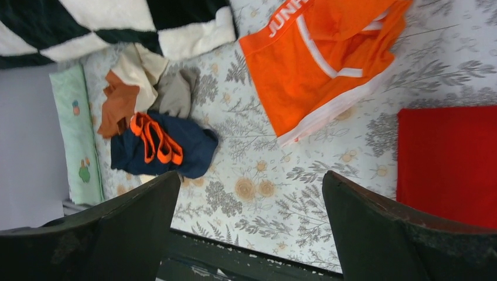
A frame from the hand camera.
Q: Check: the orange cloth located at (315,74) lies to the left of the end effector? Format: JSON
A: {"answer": false}
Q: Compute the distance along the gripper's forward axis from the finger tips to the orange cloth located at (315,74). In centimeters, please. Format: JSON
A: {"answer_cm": 22.5}
